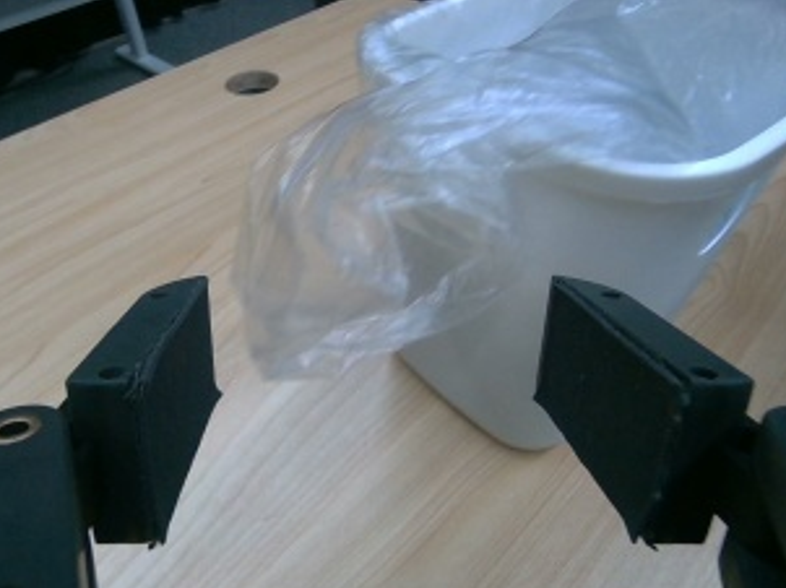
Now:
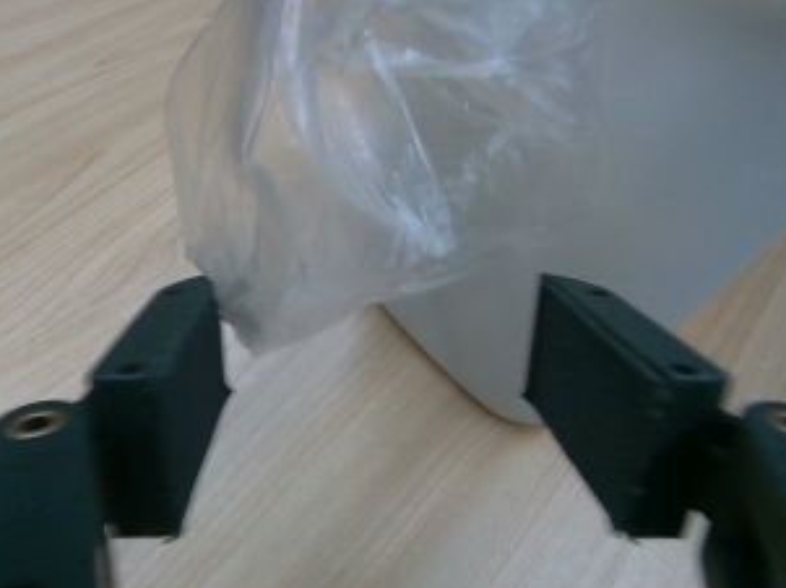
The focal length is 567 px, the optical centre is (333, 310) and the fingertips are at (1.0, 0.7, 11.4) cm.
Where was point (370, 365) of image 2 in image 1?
[398, 412]
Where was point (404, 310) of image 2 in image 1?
[423, 360]
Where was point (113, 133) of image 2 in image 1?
[216, 233]
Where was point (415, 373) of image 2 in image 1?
[435, 415]
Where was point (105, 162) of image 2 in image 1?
[211, 254]
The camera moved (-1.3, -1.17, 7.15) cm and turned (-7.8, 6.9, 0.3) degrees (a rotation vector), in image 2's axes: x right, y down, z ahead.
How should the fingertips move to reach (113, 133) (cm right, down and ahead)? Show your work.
Same point in image 1: (216, 233)
Lens distortion: small
Corrected for the turn = (216, 233) rotated by (7.8, -6.9, -0.3) degrees = (137, 149)
Shift in x = 137 - 113 = 24 px
Pixels from centre = 137 - 333 = -196 px
Depth = (focal length × move right - pixels from centre × move ahead) / shift = (567 × (-1.3) - (-196) × 7.15) / 24 = (-737.1 - (-1401.4)) / 24 = 664.3 / 24 = 27.7 cm
Right of the camera = (x - centre x) × depth / focal length = (113 - 333) × 27.7 / 567 = -10.7 cm
Down from the camera = (y - centre y) × depth / focal length = (133 - 310) × 27.7 / 567 = -8.6 cm
Offset = (right, down, depth) - fingertips = (-10.7, -8.6, 27.7) - (1.0, 0.7, 11.4) = (-11.7, -9.3, 16.3) cm
Between the fingers? no
